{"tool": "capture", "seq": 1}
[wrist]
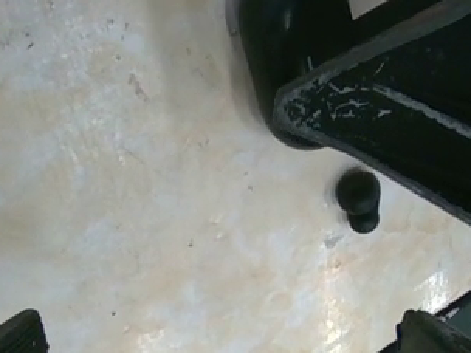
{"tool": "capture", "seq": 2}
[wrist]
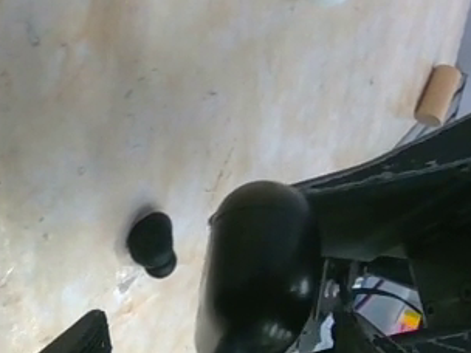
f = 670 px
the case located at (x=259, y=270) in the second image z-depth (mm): 133
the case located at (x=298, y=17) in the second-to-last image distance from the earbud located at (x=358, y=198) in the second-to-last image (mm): 92
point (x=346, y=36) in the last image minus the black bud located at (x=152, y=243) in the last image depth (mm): 144
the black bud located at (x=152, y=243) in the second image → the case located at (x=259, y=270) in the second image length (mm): 108
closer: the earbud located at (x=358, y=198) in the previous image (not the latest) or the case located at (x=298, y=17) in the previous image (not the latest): case
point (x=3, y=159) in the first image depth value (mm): 191
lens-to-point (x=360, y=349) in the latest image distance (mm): 119
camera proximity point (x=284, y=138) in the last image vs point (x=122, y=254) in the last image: point (x=122, y=254) in the last image
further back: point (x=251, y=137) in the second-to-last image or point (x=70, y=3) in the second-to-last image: point (x=251, y=137) in the second-to-last image
